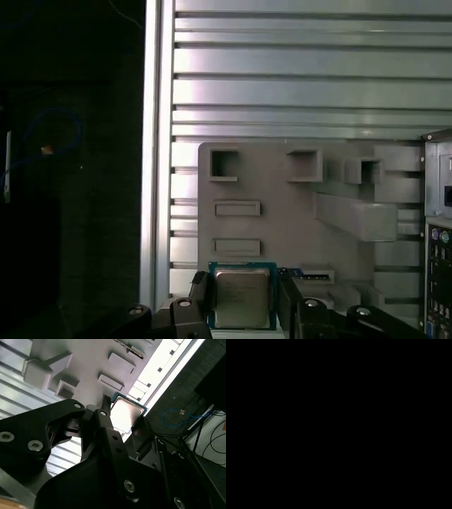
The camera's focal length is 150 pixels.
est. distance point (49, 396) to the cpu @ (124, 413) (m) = 0.268
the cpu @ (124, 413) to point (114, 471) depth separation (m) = 0.079
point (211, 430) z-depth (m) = 1.257
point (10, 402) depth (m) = 0.357
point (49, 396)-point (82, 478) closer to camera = point (82, 478)
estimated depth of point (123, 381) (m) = 0.322
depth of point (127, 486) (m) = 0.063
